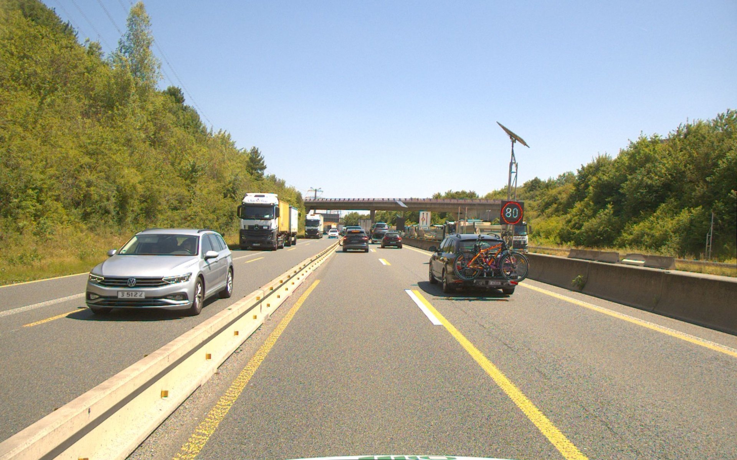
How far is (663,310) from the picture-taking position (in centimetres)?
1225

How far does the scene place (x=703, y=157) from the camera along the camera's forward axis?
2423 inches

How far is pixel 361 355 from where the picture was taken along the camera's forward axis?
7.52 metres

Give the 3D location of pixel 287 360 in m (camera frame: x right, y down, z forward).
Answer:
(-1.02, 1.49, 7.22)

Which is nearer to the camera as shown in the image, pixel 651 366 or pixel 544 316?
pixel 651 366

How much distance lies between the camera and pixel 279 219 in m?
46.5

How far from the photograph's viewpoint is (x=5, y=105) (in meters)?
27.8

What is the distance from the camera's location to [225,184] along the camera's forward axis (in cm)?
6228

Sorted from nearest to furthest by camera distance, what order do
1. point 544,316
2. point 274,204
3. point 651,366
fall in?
point 651,366 < point 544,316 < point 274,204

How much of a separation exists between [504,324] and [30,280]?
13.9m

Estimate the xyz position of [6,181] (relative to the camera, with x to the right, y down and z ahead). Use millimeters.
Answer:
(-12599, -1446, 21200)

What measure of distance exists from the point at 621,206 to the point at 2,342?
76.8 m

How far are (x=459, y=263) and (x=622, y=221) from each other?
6300cm

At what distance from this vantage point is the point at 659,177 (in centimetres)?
6665

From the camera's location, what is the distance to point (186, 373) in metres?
5.66

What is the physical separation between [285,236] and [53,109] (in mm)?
20621

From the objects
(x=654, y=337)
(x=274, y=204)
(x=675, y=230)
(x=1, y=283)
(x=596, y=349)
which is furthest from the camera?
(x=675, y=230)

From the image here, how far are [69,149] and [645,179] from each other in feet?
197

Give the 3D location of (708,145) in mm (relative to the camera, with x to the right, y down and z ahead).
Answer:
(32392, -7447, 60198)

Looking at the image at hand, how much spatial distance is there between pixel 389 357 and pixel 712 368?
3.69 meters

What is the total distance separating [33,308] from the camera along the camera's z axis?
11531 mm

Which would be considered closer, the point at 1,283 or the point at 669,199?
the point at 1,283

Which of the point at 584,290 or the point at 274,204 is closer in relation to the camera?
the point at 584,290
